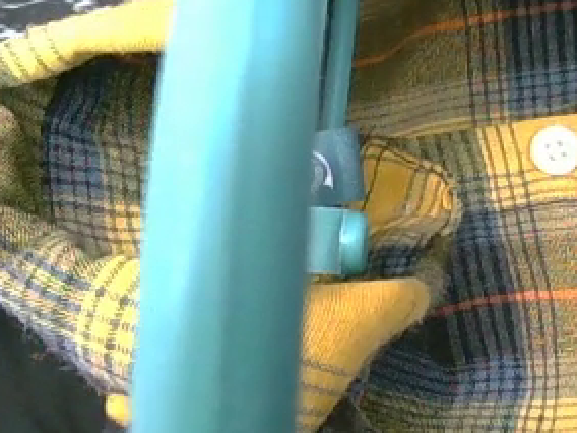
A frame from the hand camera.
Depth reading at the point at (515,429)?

175 mm.

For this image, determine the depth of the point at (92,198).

131 mm.

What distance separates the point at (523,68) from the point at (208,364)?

148 mm.

